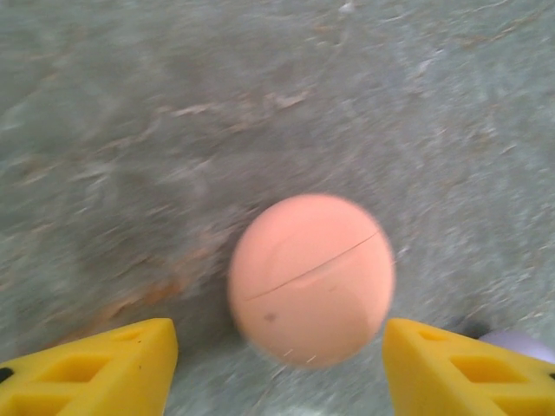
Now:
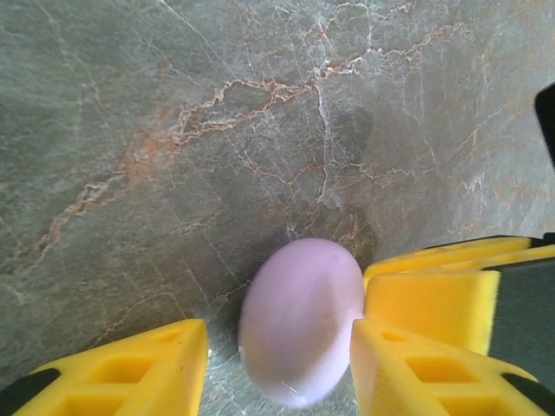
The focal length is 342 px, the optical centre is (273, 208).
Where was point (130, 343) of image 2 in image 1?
moved
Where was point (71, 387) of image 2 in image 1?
on the gripper
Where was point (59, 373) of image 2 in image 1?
on the gripper
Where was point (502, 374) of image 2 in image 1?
on the gripper
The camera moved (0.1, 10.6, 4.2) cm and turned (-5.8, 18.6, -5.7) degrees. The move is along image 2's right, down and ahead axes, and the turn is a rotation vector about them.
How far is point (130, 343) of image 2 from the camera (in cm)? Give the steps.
Same point in image 1: it moved, so can't triangulate
Estimated depth: about 7.4 cm
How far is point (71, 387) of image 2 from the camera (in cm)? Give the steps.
Same point in image 1: it moves with the camera, so can't triangulate
Estimated depth: about 5.7 cm
